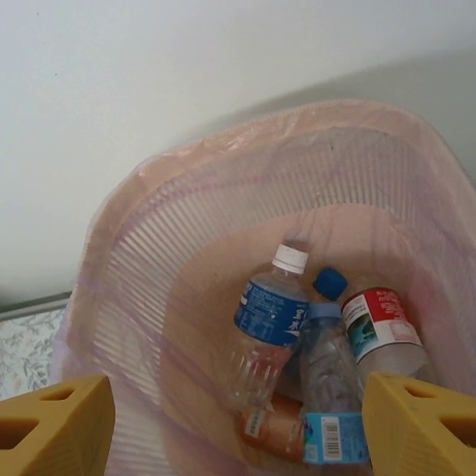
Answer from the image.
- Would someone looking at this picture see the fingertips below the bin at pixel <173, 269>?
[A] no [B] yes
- [B] yes
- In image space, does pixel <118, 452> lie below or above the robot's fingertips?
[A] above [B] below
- [B] below
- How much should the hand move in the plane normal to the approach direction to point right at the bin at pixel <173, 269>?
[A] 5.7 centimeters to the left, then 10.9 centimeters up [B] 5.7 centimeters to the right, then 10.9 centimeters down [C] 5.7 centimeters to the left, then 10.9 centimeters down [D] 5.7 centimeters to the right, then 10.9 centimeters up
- [C] 5.7 centimeters to the left, then 10.9 centimeters down
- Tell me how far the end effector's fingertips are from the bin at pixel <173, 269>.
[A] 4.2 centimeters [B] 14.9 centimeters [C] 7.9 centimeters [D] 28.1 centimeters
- [D] 28.1 centimeters
